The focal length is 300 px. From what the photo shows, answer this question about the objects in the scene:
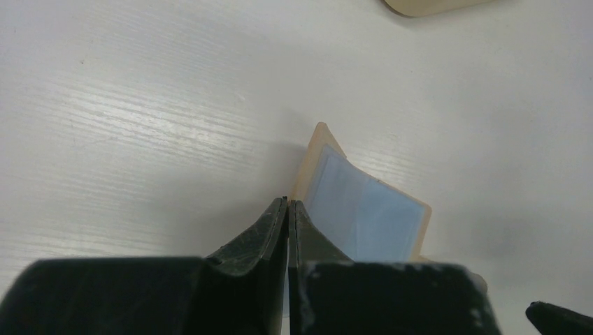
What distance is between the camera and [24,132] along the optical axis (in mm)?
156

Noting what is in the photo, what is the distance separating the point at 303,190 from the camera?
0.20 meters

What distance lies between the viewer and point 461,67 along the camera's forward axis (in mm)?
268

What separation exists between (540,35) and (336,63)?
0.805 ft

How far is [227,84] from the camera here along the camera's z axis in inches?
7.64

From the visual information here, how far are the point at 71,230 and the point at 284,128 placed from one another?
0.14 m

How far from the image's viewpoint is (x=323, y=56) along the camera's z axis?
21.8 centimetres

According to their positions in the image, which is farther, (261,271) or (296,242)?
(296,242)

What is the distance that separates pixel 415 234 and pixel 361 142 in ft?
0.29

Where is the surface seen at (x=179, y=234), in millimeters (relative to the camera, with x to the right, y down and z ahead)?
(-74, 39, 183)

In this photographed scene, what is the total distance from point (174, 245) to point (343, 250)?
11.4cm

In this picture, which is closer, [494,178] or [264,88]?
[264,88]

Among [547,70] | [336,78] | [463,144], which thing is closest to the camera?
[336,78]

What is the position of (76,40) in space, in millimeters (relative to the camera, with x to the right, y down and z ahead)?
(-123, -72, 164)

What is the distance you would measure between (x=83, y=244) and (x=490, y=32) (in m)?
0.36

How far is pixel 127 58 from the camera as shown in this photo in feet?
0.57

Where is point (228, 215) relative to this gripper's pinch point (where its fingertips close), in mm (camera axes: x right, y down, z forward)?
(-42, 12, 45)

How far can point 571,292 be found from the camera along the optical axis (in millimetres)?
327

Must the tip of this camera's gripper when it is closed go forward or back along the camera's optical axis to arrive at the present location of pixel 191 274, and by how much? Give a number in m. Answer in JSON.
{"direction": "back", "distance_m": 0.116}

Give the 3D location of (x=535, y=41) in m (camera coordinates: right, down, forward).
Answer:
(0.239, -0.132, 0.306)

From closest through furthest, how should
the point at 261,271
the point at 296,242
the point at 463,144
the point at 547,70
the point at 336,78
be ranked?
the point at 261,271
the point at 296,242
the point at 336,78
the point at 463,144
the point at 547,70

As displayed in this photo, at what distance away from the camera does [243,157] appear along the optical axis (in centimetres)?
19.8

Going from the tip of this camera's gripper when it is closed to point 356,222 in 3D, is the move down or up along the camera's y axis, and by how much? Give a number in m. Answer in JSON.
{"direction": "down", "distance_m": 0.022}

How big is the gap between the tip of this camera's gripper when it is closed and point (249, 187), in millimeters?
58

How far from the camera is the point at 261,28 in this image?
20.2 cm

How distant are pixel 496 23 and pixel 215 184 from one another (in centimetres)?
29.7

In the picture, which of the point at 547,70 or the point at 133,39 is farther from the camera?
the point at 547,70
